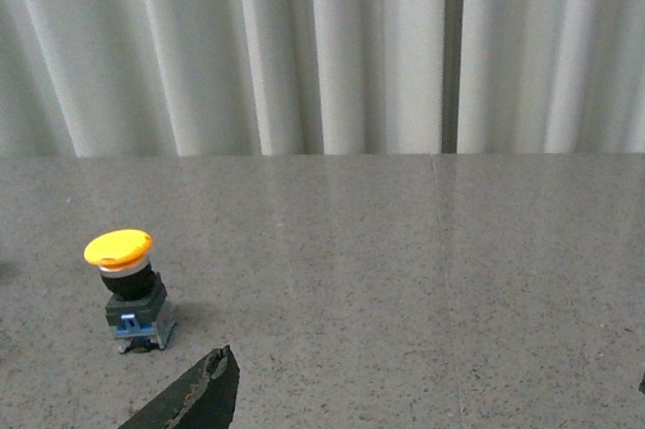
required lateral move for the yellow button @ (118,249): left
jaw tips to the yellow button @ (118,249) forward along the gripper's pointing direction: 0.190m
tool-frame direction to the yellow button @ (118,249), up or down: down
